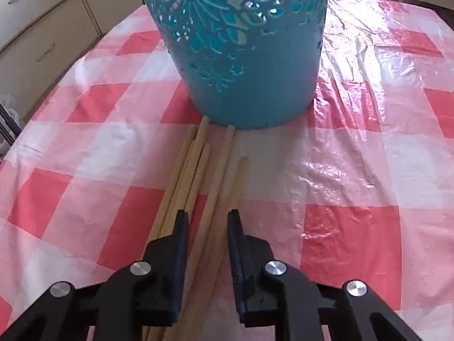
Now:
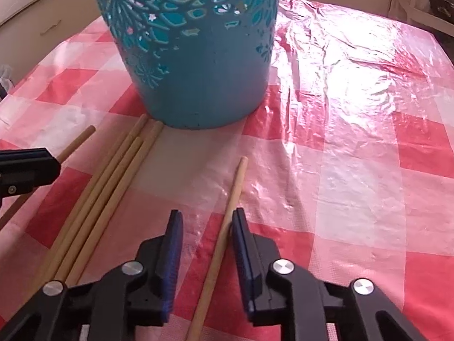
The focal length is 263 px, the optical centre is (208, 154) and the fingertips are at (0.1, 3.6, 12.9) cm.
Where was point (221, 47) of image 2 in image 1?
[293, 45]
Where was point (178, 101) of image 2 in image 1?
[248, 101]
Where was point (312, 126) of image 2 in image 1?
[365, 111]
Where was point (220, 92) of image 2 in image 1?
[288, 88]
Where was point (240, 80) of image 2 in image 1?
[303, 75]
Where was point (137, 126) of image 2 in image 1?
[201, 133]
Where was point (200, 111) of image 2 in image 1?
[269, 109]
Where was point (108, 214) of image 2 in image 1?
[205, 225]
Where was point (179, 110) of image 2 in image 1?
[247, 110]
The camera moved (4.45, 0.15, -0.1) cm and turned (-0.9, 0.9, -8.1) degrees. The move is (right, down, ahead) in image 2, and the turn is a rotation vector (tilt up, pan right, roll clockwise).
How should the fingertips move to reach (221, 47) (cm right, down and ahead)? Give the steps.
In image 1: (293, 45)
Lens distortion: too large to triangulate
Depth ≈ 12.7 cm
Right of the camera ≈ 0.7 cm
Down from the camera ≈ -5.5 cm
Offset = (right, down, depth) − fingertips = (0.7, -5.5, 12.7) − (0.1, 3.6, 12.9) = (0.6, -9.1, -0.2) cm
Between the fingers? no
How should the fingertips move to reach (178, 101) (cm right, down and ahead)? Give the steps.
In image 1: (248, 101)
Lens distortion: small
With the camera's turn undone = (248, 101) rotated by (0.9, -0.9, 8.1) degrees = (251, 103)
Shift in x = 251 − 178 = 73 px
Pixels from centre = 251 − 208 = 43 px
Depth = (focal length × move right − pixels from centre × move ahead) / shift = (263 × 4.45 − 43 × (-0.1)) / 73 = (1170.35 − (-4.3)) / 73 = 1174.65 / 73 = 16.1 cm
Right of the camera = (x − centre x) × depth / focal length = (178 − 208) × 16.1 / 263 = -1.8 cm
Down from the camera = (y − centre y) × depth / focal length = (101 − 154) × 16.1 / 263 = -3.2 cm
Offset = (right, down, depth) − fingertips = (-1.8, -3.2, 16.1) − (0.1, 3.6, 12.9) = (-1.9, -6.8, 3.2) cm
Between the fingers? no
